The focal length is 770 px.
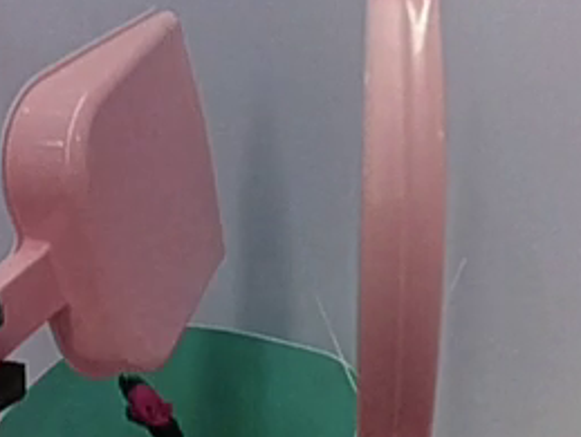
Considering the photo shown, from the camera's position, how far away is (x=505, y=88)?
1.618 feet

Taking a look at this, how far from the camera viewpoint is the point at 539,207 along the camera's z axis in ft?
1.711

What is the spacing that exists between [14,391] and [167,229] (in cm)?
10.6

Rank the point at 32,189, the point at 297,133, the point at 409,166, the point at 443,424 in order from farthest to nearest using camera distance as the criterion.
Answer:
the point at 443,424, the point at 297,133, the point at 32,189, the point at 409,166

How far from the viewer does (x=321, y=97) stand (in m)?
0.533

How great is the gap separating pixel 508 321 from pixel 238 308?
216 mm

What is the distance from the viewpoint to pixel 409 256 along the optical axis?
85mm

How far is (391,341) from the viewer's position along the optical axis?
8.8 centimetres

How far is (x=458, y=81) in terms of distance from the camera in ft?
1.645

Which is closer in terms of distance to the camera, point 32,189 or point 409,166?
point 409,166

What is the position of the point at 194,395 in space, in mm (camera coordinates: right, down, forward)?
(-71, 129, 554)

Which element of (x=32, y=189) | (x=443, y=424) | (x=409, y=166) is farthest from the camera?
(x=443, y=424)

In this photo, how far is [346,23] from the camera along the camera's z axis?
0.506 meters

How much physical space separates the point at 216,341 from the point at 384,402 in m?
0.448

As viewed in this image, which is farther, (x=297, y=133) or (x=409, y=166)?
(x=297, y=133)

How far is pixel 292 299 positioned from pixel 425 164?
530 mm

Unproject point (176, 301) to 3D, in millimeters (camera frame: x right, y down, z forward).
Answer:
(-51, 37, 344)

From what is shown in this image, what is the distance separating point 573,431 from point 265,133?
0.347 m

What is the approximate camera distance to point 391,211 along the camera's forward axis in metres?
0.086

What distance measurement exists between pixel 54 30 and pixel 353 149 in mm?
248

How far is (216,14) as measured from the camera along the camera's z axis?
528 mm

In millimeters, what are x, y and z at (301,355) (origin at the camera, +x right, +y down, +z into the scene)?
(7, 90, 506)
